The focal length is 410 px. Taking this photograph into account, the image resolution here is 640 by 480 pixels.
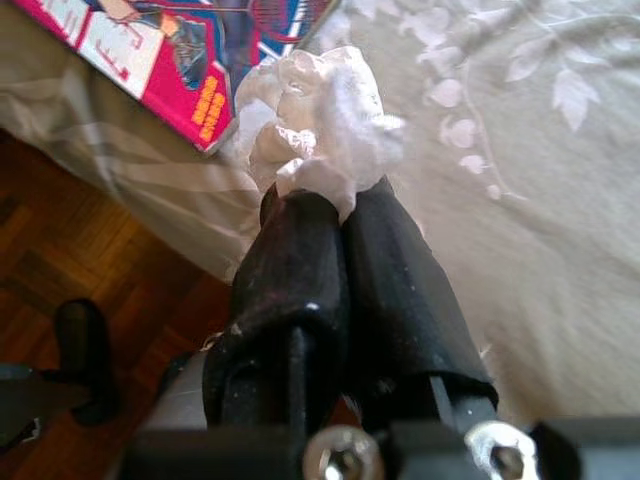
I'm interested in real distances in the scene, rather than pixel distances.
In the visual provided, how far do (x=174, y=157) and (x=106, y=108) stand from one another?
4.9cm

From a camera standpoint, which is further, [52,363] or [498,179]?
[52,363]

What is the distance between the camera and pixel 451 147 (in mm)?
256

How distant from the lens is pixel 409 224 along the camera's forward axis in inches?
2.66

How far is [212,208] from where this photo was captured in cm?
26.0

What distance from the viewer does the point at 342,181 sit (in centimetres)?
6.6

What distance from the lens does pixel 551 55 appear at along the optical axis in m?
0.26

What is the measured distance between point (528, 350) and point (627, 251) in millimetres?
94

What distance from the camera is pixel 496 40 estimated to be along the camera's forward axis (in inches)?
10.16

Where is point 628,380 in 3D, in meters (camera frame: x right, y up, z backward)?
(0.208, -0.097, -0.264)

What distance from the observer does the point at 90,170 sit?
0.26 metres

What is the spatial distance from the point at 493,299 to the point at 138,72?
0.26m

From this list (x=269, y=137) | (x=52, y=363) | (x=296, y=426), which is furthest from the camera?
(x=52, y=363)

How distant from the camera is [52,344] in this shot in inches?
25.15

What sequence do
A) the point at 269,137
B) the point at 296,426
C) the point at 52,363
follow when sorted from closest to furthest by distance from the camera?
1. the point at 296,426
2. the point at 269,137
3. the point at 52,363

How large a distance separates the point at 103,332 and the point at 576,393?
0.64m

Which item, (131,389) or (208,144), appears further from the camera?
(131,389)

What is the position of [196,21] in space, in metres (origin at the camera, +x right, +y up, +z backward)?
(-0.070, 0.123, -0.229)

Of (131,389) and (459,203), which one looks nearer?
(459,203)

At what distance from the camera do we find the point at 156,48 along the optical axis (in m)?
0.23

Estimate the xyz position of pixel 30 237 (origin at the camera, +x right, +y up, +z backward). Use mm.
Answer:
(-464, -5, -644)

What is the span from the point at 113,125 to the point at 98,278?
18.98 inches

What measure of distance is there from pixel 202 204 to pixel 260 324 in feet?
0.67
